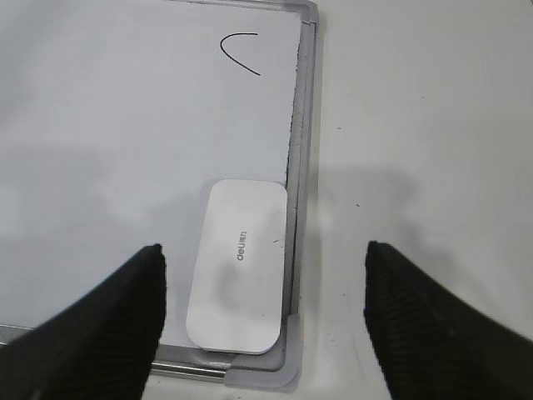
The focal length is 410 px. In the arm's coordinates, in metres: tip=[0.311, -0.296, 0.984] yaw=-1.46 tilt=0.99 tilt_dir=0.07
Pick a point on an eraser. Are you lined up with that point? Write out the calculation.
Eraser: pixel (237, 264)
Going straight down, the gripper lands at: (246, 364)
Error right in the image ≈ -0.007 m
Error up in the image ≈ 0.059 m
Image right, in the arm's axes = (cos(yaw), sin(yaw)) = (cos(-1.46), sin(-1.46)) = (0.111, -0.994)
Image up, in the arm's axes = (-sin(yaw), cos(yaw)) = (0.994, 0.111)
Move = error right · image right + error up · image up = -0.007 · (0.111, -0.994) + 0.059 · (0.994, 0.111) = (0.058, 0.014) m
New position = tip + move = (0.311, -0.296) + (0.058, 0.014) = (0.369, -0.282) m
Distance to move = √(0.058² + 0.014²) = 0.060 m
Lined up (within 0.02 m)? 0.060 ≥ 0.02, so no
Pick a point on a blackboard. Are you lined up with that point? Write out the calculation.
Blackboard: pixel (301, 124)
Going straight down, the gripper lands at: (246, 364)
Error right in the image ≈ 0.055 m
Error up in the image ≈ 0.223 m
Image right, in the arm's axes = (cos(yaw), sin(yaw)) = (cos(-1.46), sin(-1.46)) = (0.111, -0.994)
Image up, in the arm's axes = (-sin(yaw), cos(yaw)) = (0.994, 0.111)
Move = error right · image right + error up · image up = 0.055 · (0.111, -0.994) + 0.223 · (0.994, 0.111) = (0.228, -0.030) m
New position = tip + move = (0.311, -0.296) + (0.228, -0.030) = (0.539, -0.326) m
Distance to move = √(0.228² + (-0.030)²) = 0.230 m
Lined up (within 0.02 m)? 0.230 ≥ 0.02, so no
